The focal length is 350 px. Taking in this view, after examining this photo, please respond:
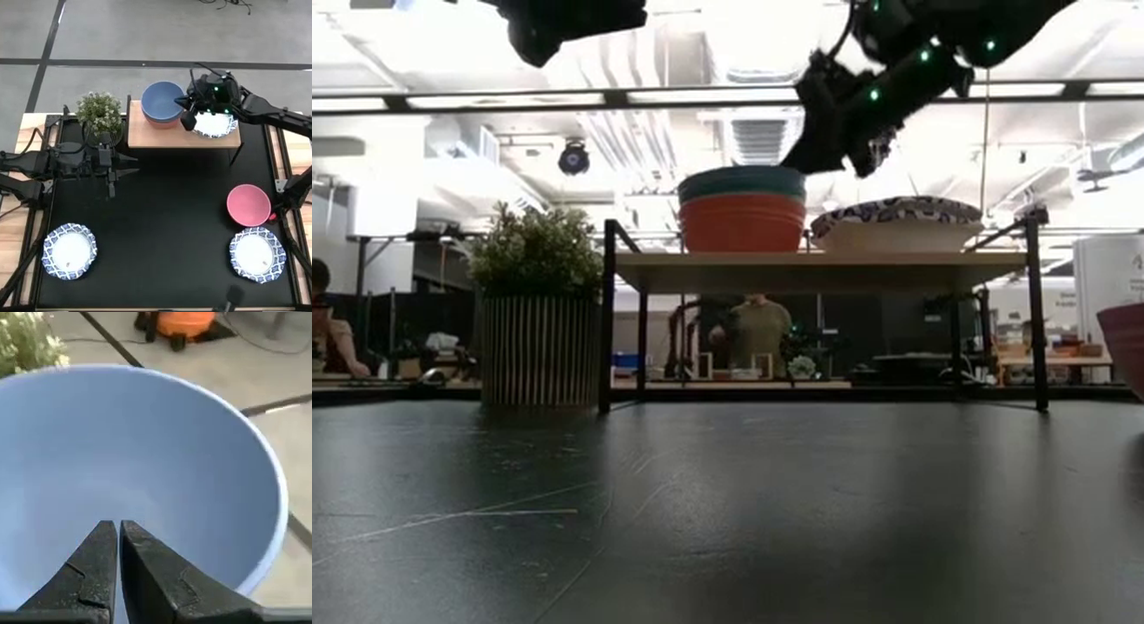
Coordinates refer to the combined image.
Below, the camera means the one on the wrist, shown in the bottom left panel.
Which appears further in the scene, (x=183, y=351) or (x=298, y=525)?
(x=183, y=351)

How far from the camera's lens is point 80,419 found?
0.639ft

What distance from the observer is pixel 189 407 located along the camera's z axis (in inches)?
7.44

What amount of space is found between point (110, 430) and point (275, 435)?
209.4 centimetres

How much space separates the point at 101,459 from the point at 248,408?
87.73 inches

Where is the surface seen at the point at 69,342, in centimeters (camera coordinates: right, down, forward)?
(-65.8, -95.0, 263.8)

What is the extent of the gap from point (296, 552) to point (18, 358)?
5.095 feet

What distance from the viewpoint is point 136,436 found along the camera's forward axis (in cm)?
20.0

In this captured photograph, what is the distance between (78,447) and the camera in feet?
0.650

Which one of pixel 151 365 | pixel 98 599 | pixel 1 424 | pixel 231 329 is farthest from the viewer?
pixel 231 329

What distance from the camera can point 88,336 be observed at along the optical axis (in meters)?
2.745

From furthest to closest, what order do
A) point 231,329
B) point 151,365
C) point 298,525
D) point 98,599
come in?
point 231,329 > point 151,365 > point 298,525 > point 98,599

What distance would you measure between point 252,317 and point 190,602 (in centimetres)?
367.6

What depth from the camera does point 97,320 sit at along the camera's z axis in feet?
9.741

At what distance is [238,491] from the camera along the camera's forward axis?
0.169 metres

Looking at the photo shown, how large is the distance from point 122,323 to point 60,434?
3044 mm

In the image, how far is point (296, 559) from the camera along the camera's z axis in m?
1.573

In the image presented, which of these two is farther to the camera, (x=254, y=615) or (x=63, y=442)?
(x=63, y=442)

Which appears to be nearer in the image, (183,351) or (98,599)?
(98,599)

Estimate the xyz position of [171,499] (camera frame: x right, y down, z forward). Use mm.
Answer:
(7, 17, 193)

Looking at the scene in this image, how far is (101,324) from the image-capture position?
2.923m

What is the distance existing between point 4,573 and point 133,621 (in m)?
0.107

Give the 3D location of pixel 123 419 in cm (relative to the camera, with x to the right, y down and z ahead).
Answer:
(-1.9, -2.7, 19.8)
